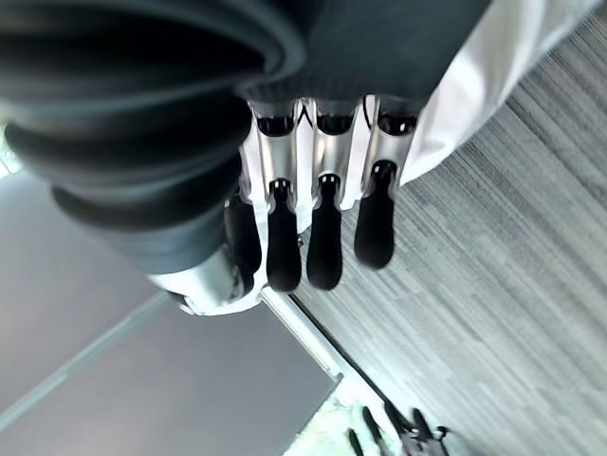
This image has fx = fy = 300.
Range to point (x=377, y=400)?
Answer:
1.466 meters
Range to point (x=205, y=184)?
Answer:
0.068 meters
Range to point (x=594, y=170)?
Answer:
0.524 meters
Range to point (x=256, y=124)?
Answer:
0.110 meters
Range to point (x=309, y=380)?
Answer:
1.408 meters
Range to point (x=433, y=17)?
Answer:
0.060 meters
